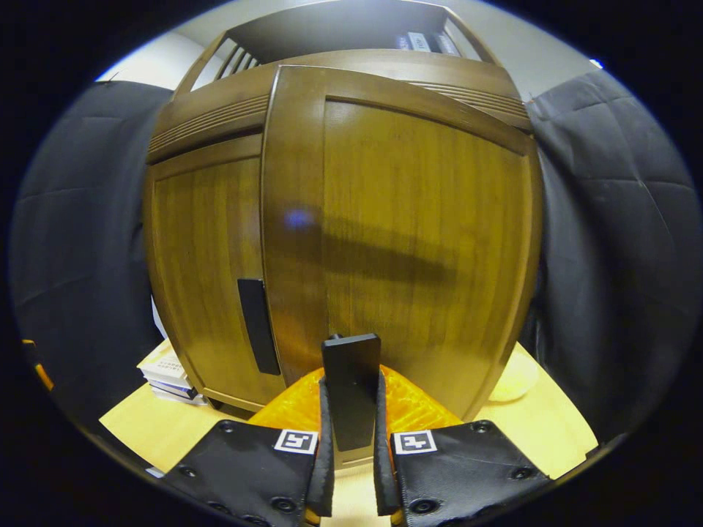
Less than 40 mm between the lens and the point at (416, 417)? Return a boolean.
false
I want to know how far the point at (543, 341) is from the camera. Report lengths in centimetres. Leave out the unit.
71.9
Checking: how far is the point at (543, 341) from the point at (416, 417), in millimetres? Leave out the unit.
1088
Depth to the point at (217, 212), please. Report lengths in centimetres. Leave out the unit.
24.7
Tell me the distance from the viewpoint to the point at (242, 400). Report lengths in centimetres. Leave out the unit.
33.5
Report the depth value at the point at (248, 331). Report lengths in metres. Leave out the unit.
0.245
